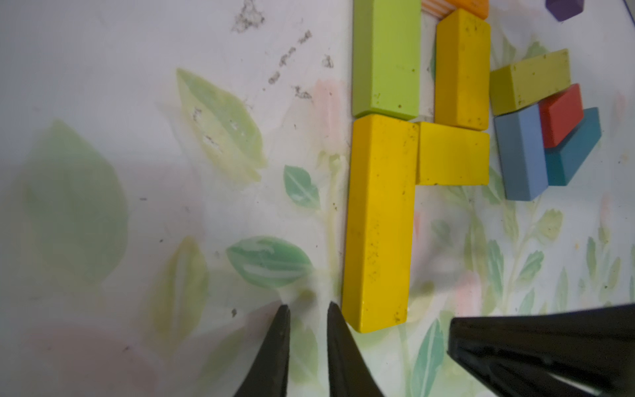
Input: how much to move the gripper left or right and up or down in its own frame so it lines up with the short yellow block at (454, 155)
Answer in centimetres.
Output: 7.8 to the right, 5.0 up
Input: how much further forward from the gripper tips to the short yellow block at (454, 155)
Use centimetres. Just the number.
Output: 5.4
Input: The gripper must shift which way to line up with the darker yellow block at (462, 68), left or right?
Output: right
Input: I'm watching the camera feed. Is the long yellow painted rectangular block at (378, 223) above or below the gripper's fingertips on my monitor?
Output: above
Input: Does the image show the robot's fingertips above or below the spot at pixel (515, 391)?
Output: above
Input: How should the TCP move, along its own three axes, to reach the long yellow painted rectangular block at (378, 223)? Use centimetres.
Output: 3.0 to the right, 3.2 up, 2.0 forward
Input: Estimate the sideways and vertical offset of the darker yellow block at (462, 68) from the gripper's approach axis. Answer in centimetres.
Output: 8.4 to the right, 8.9 up
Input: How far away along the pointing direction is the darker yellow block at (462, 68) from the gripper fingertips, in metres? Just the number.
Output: 0.076
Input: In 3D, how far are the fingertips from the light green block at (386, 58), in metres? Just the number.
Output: 0.112
